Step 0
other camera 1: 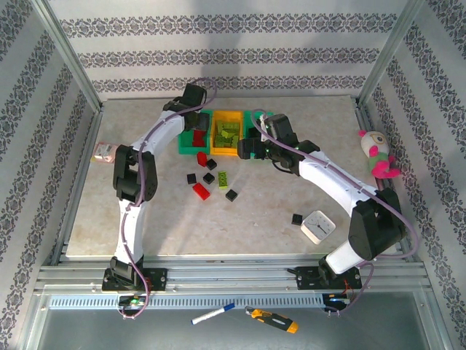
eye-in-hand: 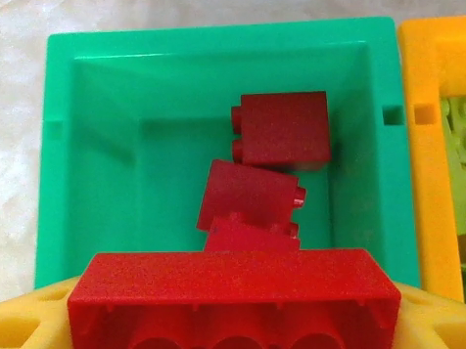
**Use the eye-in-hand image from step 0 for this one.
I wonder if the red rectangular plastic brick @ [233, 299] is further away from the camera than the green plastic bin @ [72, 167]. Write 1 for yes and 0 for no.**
0

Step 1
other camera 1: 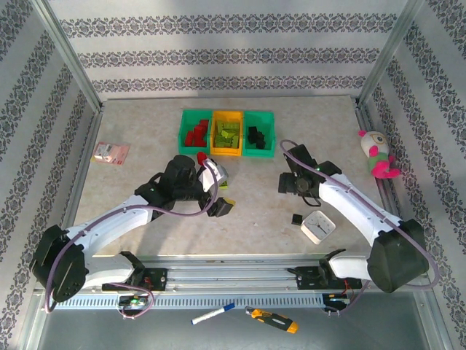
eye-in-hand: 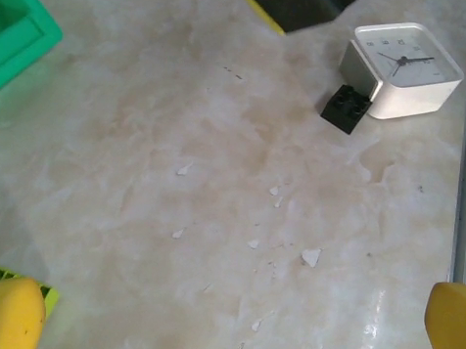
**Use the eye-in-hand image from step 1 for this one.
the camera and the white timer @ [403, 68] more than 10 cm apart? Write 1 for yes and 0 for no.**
1

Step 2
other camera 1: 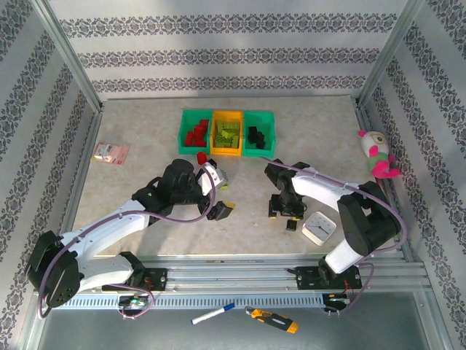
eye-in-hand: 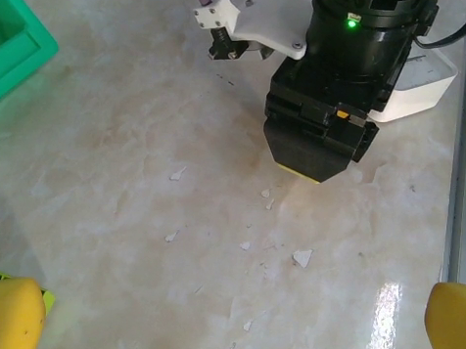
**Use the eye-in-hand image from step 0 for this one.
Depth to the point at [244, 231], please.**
13.8 cm

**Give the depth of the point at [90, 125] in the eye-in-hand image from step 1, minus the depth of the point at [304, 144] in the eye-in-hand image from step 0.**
14.3 cm

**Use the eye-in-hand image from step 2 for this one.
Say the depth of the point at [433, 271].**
29.0 cm

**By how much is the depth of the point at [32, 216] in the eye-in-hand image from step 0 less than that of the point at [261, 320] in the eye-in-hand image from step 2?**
5.5 cm

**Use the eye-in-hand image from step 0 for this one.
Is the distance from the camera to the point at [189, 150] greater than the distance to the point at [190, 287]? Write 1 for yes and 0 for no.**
1

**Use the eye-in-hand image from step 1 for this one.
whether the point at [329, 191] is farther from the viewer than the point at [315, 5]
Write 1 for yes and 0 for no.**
1

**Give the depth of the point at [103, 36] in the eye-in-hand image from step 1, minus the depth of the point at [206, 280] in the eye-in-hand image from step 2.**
9.3 cm

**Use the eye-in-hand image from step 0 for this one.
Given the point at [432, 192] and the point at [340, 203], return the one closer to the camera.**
The point at [432, 192]

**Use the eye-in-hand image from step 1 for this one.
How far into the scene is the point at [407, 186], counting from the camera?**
32.4 cm

